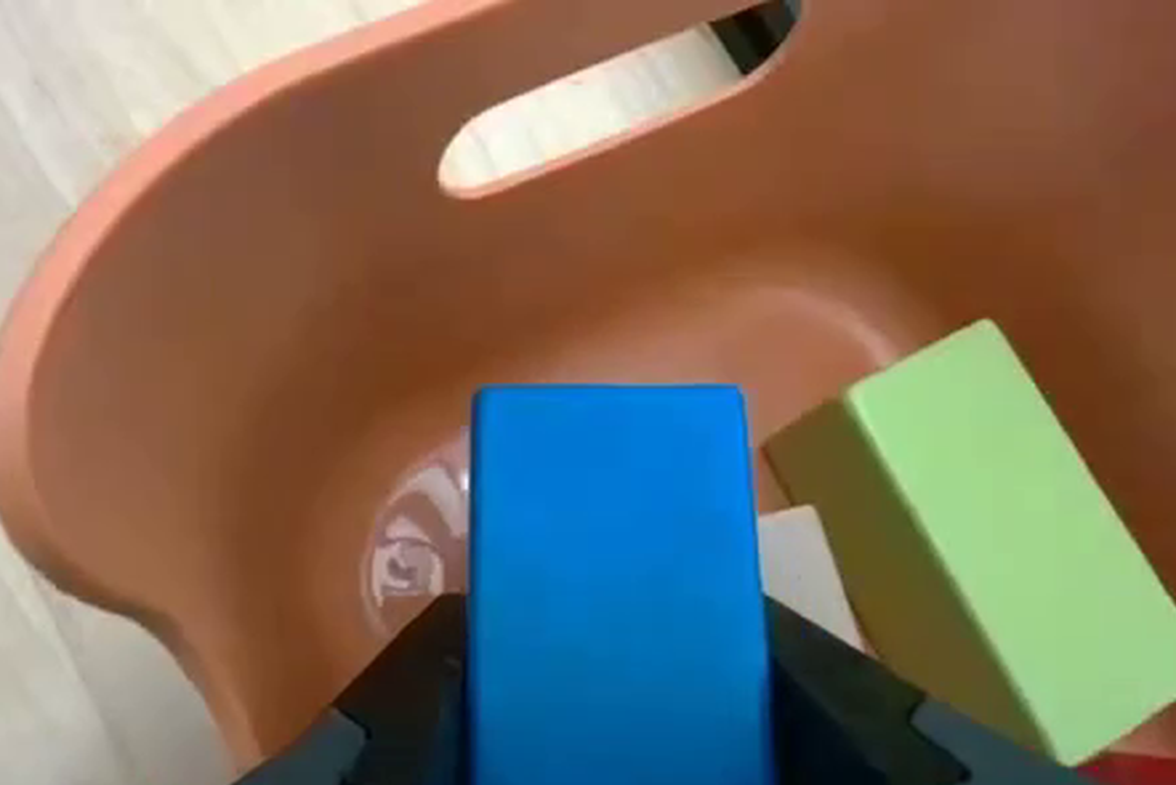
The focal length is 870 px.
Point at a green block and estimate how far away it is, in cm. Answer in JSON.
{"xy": [996, 533], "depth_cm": 11.8}
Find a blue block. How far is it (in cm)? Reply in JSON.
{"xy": [613, 639], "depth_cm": 8.1}
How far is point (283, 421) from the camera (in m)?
0.111
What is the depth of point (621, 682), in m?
0.080
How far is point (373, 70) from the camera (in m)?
0.075
